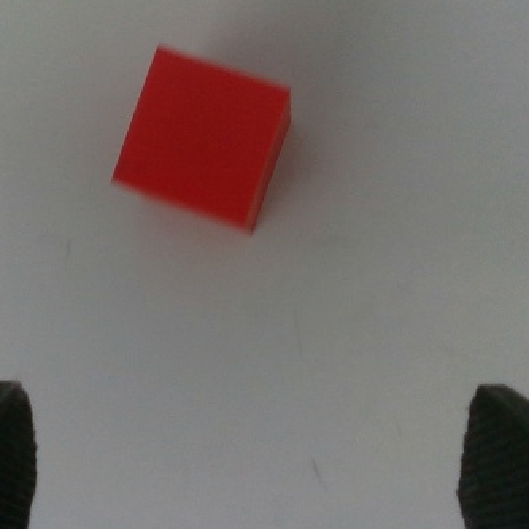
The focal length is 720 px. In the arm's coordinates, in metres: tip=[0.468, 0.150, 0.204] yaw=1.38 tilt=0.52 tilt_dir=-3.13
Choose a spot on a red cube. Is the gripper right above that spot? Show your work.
Red cube: pixel (210, 123)
Spot straight below the gripper: (273, 394)
Error right in the image ≈ -0.020 m
Error up in the image ≈ 0.096 m
Image right, in the arm's axes = (cos(yaw), sin(yaw)) = (cos(1.38), sin(1.38)) = (0.190, 0.982)
Image up, in the arm's axes = (-sin(yaw), cos(yaw)) = (-0.982, 0.190)
Move = error right * image right + error up * image up = -0.020 * (0.190, 0.982) + 0.096 * (-0.982, 0.190) = (-0.098, -0.001) m
Target = tip + move = (0.468, 0.150) + (-0.098, -0.001) = (0.370, 0.149) m
Length of the move = sqrt((-0.098)^2 + (-0.001)^2) = 0.098 m
Lined up (within 0.02 m)? 0.098 >= 0.02, so no
